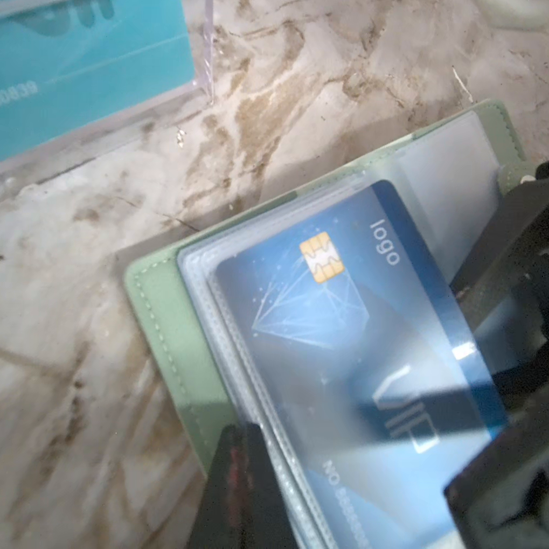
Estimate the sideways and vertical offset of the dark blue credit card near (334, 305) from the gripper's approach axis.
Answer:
2.6 cm to the right / 3.0 cm up.
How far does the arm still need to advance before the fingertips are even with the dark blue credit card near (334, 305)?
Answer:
1.8 cm.
